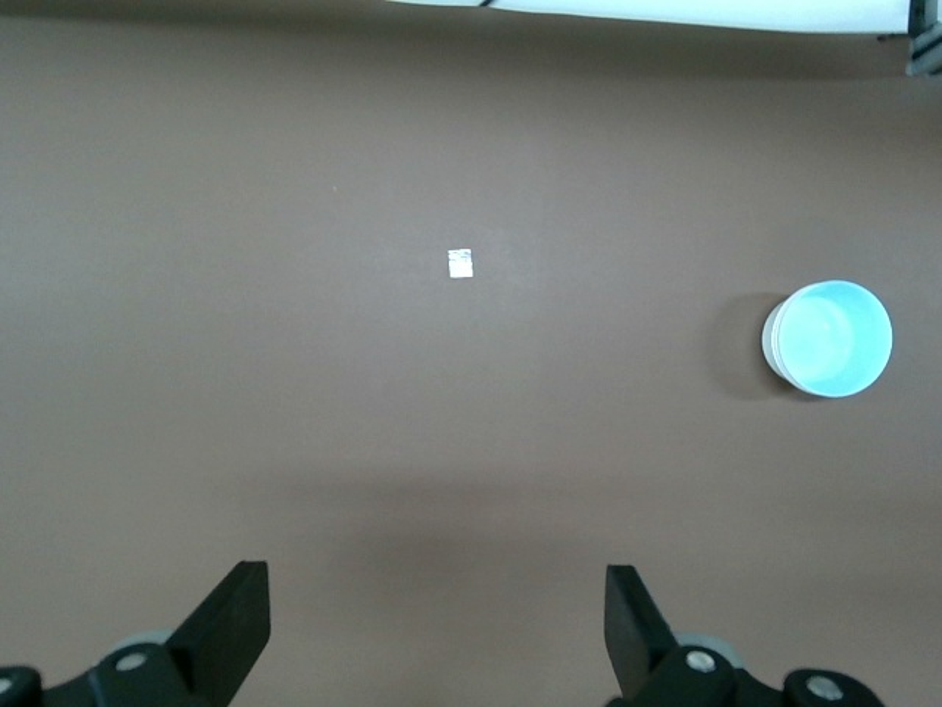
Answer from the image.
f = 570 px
Ignore everything else; how wide is the blue bowl at pixel (835, 336)?
A) 182 mm B) 126 mm
-> B
I'm wondering how far the small pale tag at pixel (459, 264) is from the blue bowl at pixel (835, 336).
A) 419 mm B) 700 mm
-> A
Let me know the depth of the small pale tag at pixel (459, 264).
A) 366 mm B) 1841 mm C) 1074 mm D) 627 mm
-> D
